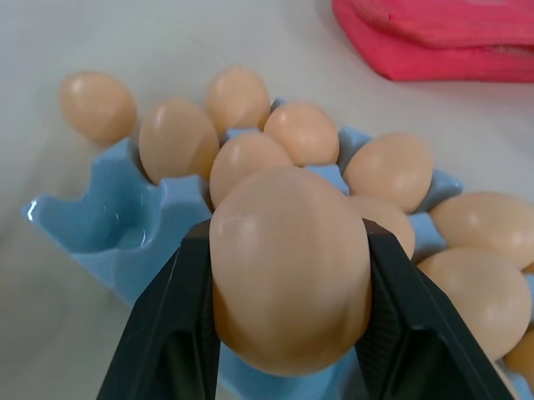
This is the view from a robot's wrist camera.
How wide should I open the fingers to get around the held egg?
3.2 cm
